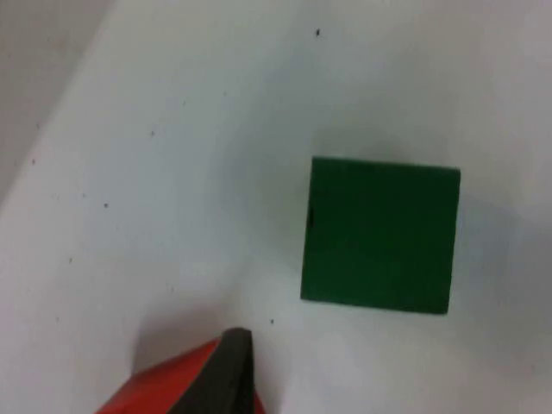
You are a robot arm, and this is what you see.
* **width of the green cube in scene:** 1.9 in
